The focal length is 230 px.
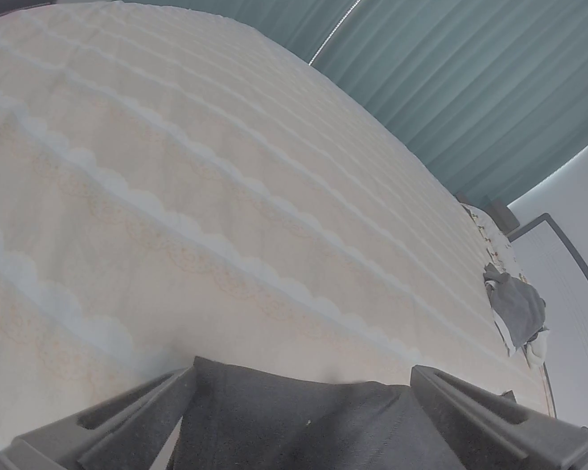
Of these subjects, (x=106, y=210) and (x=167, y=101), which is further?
(x=167, y=101)

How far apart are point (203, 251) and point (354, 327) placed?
12.5 centimetres

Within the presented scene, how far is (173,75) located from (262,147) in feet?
0.52

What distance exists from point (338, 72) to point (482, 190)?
1.34 metres

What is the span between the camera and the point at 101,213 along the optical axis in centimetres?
11.2

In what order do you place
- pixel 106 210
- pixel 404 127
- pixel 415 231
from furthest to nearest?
pixel 404 127 → pixel 415 231 → pixel 106 210

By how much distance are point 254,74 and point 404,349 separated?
1.675ft

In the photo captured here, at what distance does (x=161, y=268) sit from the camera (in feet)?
0.38

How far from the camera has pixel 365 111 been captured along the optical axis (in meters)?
0.99

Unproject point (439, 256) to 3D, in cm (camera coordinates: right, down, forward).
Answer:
(28.0, 3.7, 39.7)

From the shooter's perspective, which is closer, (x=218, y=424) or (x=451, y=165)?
(x=218, y=424)

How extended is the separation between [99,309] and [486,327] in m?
0.59

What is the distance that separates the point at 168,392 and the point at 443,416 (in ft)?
0.33

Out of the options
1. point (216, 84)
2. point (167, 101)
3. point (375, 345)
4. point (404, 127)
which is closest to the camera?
point (375, 345)

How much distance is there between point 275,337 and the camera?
0.425 feet

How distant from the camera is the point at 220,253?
0.14 m

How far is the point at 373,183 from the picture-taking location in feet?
1.27

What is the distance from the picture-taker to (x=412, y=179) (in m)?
0.64

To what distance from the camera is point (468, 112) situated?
1.15m

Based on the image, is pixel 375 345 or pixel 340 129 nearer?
pixel 375 345

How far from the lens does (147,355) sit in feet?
0.29

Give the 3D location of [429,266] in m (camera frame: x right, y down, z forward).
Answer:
(0.216, 0.047, 0.333)

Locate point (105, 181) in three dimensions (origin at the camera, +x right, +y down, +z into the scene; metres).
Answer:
(-0.119, -0.036, 0.123)
